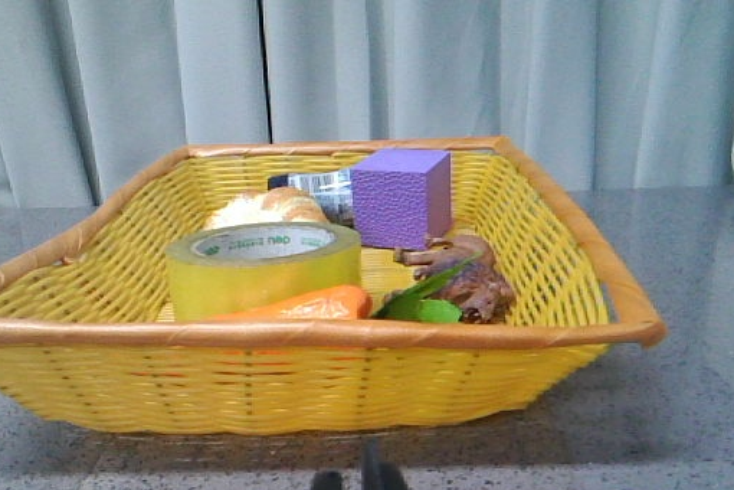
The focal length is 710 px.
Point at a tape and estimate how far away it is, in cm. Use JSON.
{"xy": [264, 268], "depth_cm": 35.4}
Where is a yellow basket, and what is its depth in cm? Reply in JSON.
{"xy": [278, 381], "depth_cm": 28.2}
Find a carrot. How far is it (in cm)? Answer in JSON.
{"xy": [300, 304], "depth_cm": 33.5}
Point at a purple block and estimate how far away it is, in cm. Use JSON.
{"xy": [399, 196], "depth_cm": 51.2}
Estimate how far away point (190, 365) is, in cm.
27.8
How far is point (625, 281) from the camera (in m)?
0.291
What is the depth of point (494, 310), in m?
0.401
